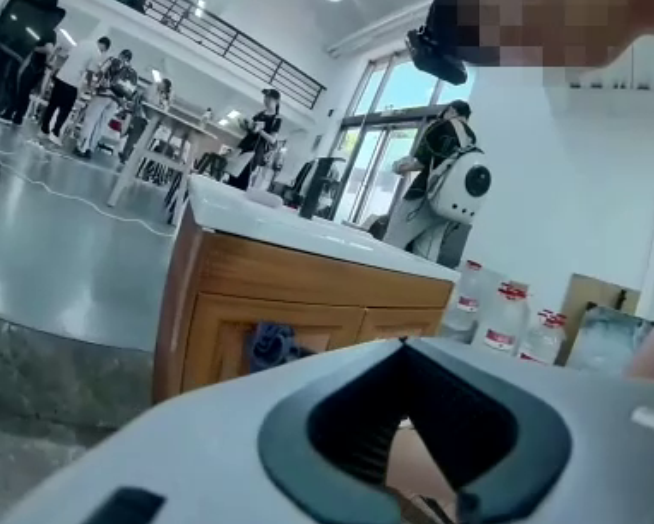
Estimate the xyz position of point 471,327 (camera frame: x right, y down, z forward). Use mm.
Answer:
(1064, 540, 1753)

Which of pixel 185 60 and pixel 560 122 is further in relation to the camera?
pixel 185 60

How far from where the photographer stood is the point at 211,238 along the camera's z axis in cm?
30.3

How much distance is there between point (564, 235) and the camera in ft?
5.614

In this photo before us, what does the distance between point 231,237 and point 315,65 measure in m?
7.775

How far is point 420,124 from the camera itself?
3.716 meters

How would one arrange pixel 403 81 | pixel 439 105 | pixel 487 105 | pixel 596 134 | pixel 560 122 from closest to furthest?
pixel 596 134 → pixel 560 122 → pixel 487 105 → pixel 439 105 → pixel 403 81

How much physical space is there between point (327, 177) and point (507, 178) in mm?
2494

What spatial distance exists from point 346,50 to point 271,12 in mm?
2217

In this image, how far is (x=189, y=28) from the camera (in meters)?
4.350

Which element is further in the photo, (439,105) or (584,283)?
(439,105)

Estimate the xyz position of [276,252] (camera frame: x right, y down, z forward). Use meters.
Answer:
(-0.068, -0.012, 0.354)

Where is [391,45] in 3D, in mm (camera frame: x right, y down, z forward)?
(1214, -4883, 4445)

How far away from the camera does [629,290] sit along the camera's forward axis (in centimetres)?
118.4

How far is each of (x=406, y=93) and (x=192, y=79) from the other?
17.351ft

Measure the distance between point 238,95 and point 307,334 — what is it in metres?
7.036

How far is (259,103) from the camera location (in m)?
5.811

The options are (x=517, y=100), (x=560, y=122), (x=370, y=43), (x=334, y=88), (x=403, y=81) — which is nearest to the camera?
(x=560, y=122)

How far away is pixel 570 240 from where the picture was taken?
65.18 inches

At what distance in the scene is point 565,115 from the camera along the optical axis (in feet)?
5.431

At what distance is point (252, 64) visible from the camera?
209.64 inches

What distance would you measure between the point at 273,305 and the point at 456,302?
1.756m

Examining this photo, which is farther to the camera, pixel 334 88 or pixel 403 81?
pixel 334 88
